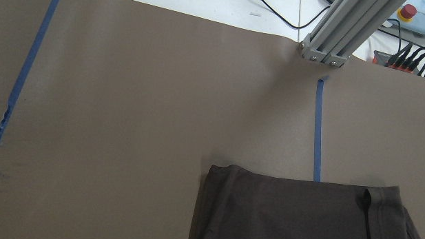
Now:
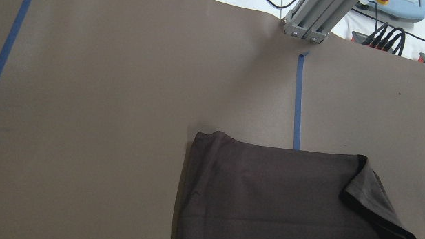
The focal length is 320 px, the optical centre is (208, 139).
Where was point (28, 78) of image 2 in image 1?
[41, 111]
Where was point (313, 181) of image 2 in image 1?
[335, 216]
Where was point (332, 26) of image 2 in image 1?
[353, 50]
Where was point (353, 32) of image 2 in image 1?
[375, 52]
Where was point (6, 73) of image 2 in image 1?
[19, 106]
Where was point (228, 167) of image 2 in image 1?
[244, 201]
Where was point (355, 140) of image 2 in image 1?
[380, 170]
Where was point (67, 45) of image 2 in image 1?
[80, 76]
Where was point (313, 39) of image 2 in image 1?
[333, 63]
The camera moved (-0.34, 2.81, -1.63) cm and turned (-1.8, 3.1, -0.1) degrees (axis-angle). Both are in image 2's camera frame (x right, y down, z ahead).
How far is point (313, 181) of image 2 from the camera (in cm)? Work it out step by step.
Same point in image 1: (335, 216)
Lens distortion: small
With the camera's turn undone = (335, 216) rotated by (1.8, -3.1, 0.1) degrees = (314, 204)
Shift in y = 204 - 181 = 23 px
Pixels from centre = 204 - 139 = 65 px
Depth = (focal length * move down - pixels from centre * move ahead) / shift = (320 * 2.81 - 65 * (-1.63)) / 23 = (899.2 - (-105.95)) / 23 = 1005.15 / 23 = 43.7 cm
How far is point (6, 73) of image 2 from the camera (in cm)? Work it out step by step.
Same point in image 1: (19, 106)
Lens distortion: small
With the camera's turn undone = (19, 106) rotated by (1.8, -3.1, 0.1) degrees = (-6, 94)
Shift in y = 94 - 73 = 21 px
Pixels from centre = 94 - 139 = -45 px
Depth = (focal length * move down - pixels from centre * move ahead) / shift = (320 * 2.81 - (-45) * (-1.63)) / 21 = (899.2 - 73.35) / 21 = 825.85 / 21 = 39.3 cm
